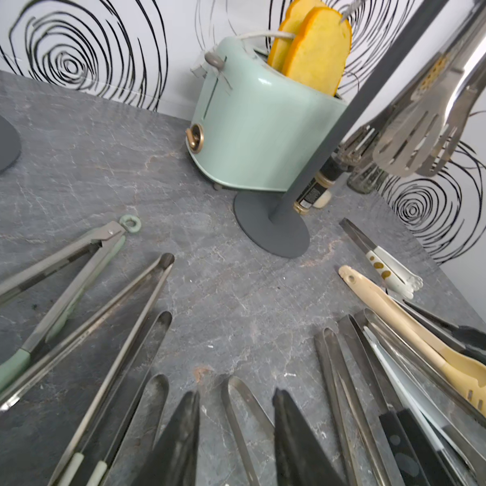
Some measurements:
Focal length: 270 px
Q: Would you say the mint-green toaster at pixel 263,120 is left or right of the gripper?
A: Right
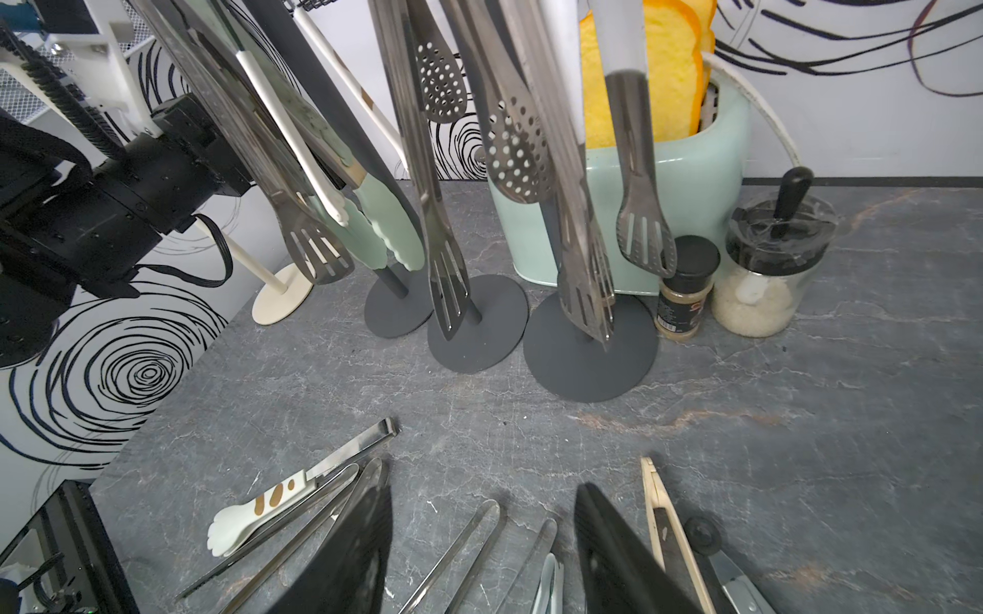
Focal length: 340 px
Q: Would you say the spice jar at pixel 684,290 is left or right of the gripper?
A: Right
